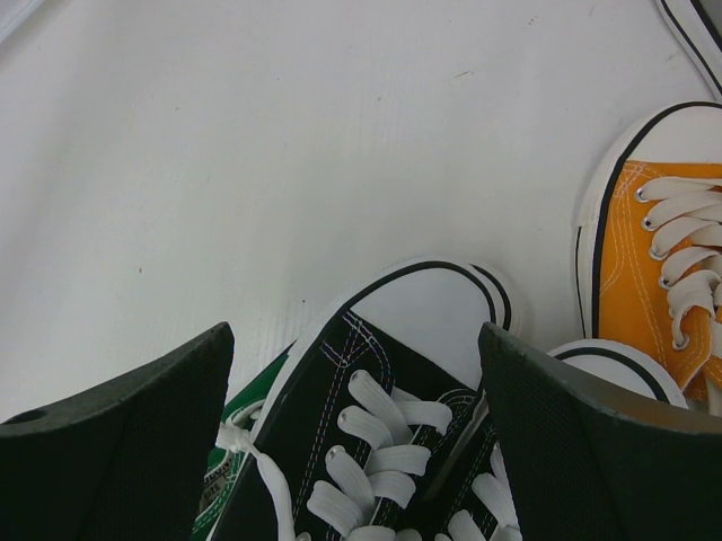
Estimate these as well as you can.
- If this image were a map with north pointing up, which of the orange shoe at <650, 216> or the green shoe at <244, 408> would lie further north?
- the orange shoe
- From the camera's view, does putting your hand on the left side of the orange shoe at <650, 216> and pushing move the orange shoe at <650, 216> toward the green shoe at <244, 408>?
- no
- Quick one: tapping the green shoe at <244, 408> to move it nearer the orange shoe at <650, 216>. left or right side, as seen in the image?
- left
